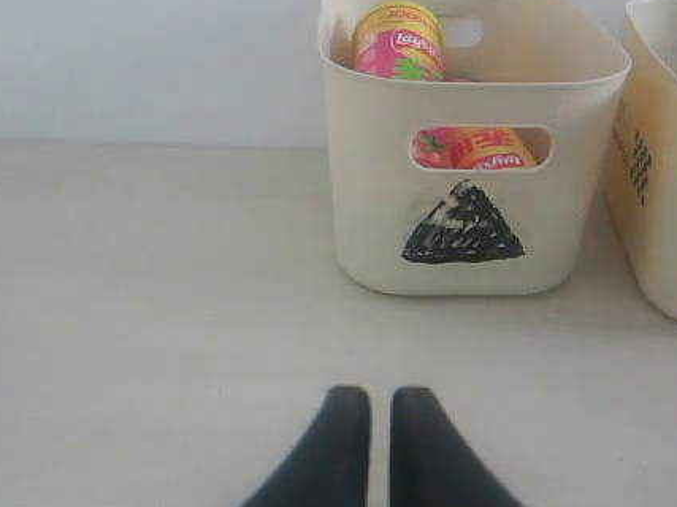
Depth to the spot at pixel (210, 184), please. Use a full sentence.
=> The picture puts the spot at pixel (210, 184) at a depth of 627 mm.
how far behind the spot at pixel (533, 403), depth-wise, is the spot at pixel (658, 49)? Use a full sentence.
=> Along the optical axis, the spot at pixel (658, 49) lies beyond the spot at pixel (533, 403) by 200 mm.
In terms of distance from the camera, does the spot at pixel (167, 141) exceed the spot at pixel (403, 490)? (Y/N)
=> Y
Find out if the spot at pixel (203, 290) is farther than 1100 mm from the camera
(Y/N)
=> N
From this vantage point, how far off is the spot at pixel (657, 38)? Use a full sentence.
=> The distance from the camera to the spot at pixel (657, 38) is 604 mm.
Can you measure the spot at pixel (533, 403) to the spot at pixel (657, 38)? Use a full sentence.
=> In the real scene, the spot at pixel (533, 403) and the spot at pixel (657, 38) are separated by 349 mm, point to point.
